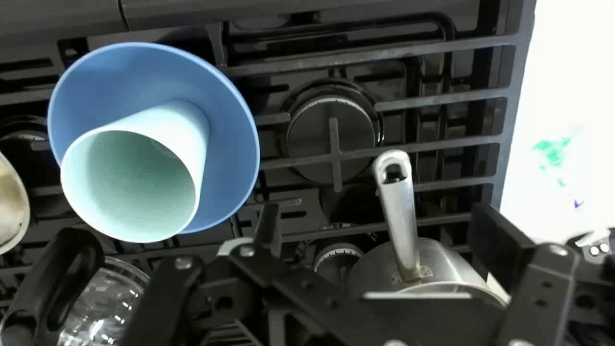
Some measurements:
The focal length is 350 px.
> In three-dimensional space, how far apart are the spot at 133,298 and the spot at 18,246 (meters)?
roughly 0.161 m
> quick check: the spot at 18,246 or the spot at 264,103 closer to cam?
the spot at 264,103
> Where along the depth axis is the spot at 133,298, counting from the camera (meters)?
roughly 0.511 m
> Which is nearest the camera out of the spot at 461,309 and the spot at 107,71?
the spot at 461,309
